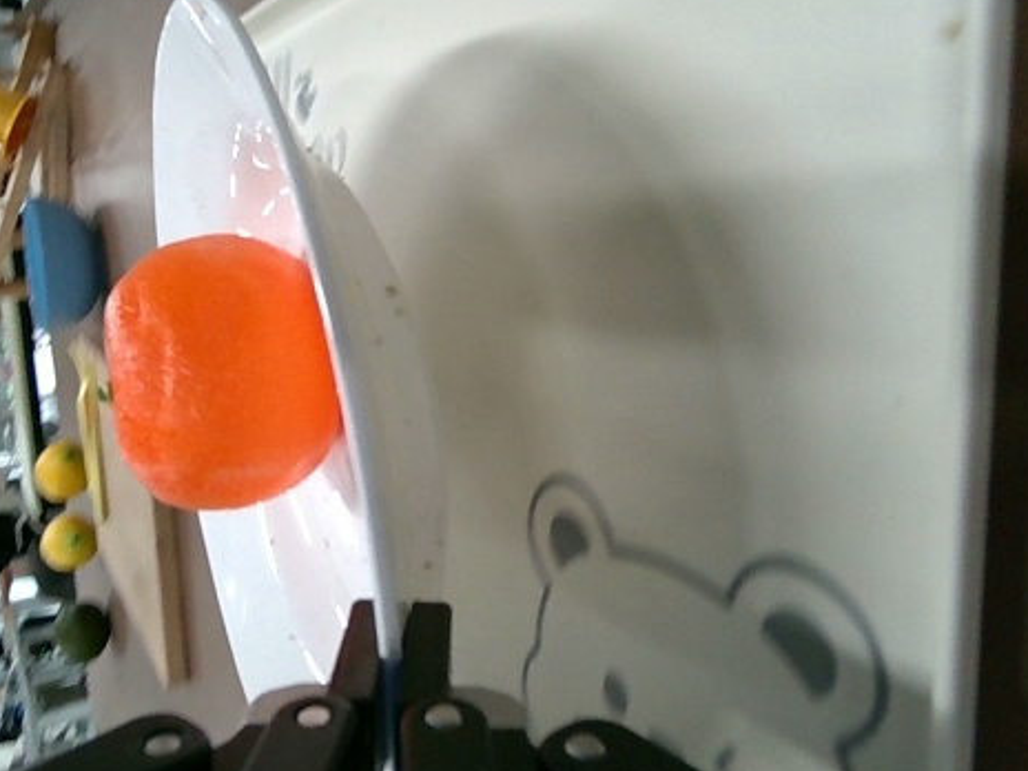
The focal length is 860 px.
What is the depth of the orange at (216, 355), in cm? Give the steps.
Physical size ≈ 6.7 cm
Endpoints: (195, 237), (243, 503)
Apparent size = √((243 - 195)² + (503 - 237)²) = 270 px
Distance = focal length × physical size / apparent size = 860 × 6.7 / 270 = 21.3 cm
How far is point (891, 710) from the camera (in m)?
0.141
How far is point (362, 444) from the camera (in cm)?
13.8
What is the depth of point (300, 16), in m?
0.323
